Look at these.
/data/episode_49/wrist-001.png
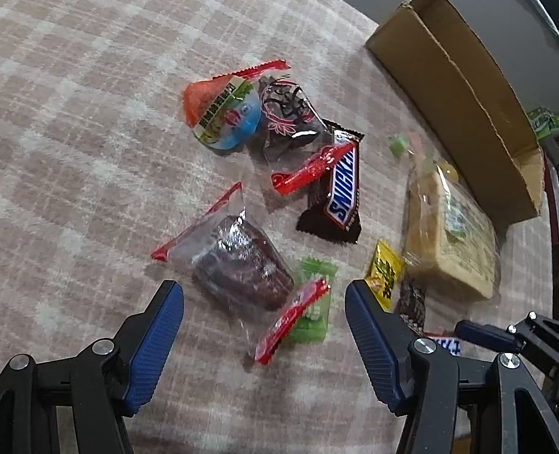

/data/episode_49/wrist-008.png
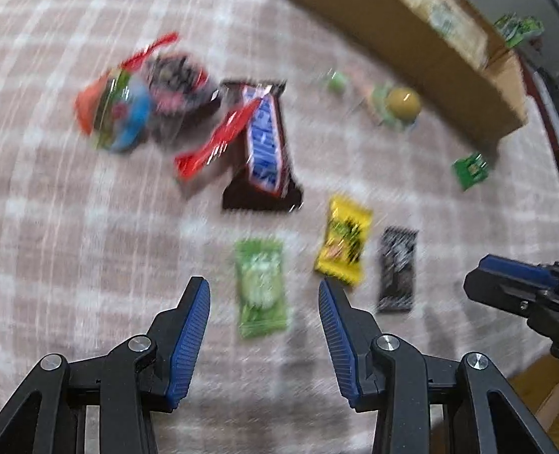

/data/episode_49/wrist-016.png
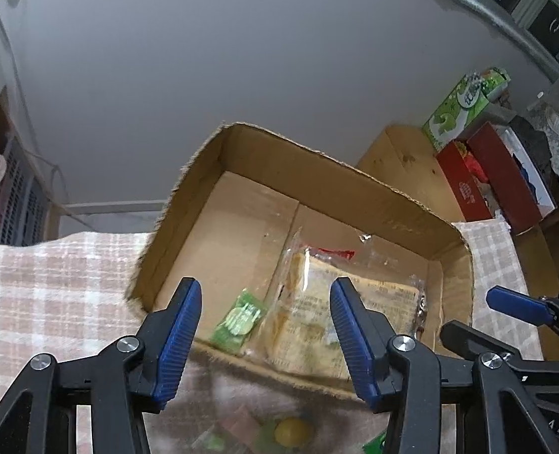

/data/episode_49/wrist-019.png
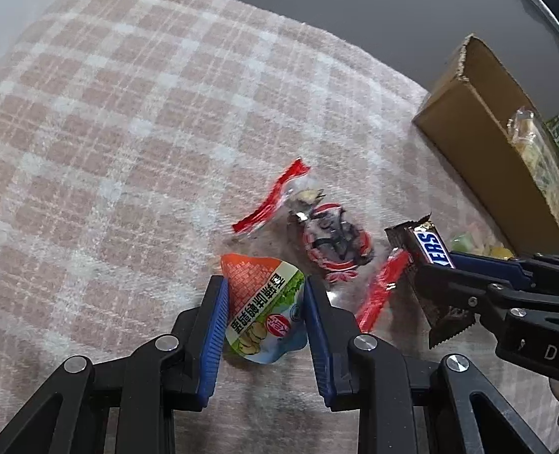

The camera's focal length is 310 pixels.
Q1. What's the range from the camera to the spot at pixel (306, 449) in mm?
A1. 126 mm.

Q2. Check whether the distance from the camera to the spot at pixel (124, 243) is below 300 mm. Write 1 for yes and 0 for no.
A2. 1

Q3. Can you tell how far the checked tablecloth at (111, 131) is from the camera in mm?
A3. 139 mm.

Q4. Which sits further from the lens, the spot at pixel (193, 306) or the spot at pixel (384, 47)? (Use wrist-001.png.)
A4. The spot at pixel (384, 47).

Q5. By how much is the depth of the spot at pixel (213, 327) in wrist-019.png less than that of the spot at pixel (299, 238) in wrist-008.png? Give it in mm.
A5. 77 mm.

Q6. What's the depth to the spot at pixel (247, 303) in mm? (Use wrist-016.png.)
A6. 234 mm.

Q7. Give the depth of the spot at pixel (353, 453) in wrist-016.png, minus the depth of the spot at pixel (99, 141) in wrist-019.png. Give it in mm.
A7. 73 mm.

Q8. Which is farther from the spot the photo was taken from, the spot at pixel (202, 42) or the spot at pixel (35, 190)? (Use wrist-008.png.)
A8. The spot at pixel (202, 42).

